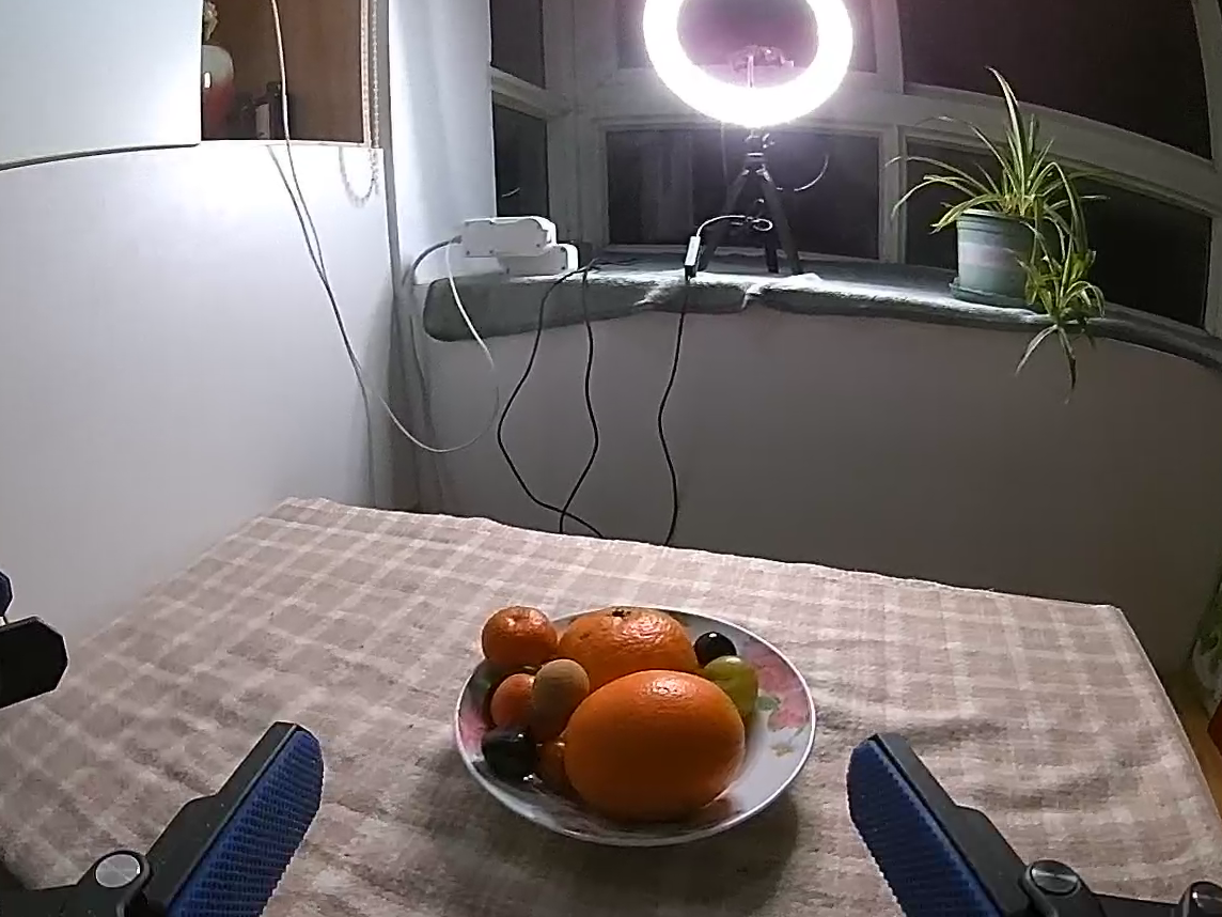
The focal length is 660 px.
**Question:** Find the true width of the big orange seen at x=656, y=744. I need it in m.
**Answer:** Around 0.074 m across.

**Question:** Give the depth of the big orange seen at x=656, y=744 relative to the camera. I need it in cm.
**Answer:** Around 25.0 cm.

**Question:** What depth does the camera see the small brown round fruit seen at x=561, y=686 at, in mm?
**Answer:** It's roughly 290 mm from the lens.

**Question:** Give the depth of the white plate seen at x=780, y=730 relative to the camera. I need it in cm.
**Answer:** I'd estimate 30.8 cm.

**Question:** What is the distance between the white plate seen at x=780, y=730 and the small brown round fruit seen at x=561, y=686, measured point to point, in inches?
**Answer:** It comes to 4.4 in.

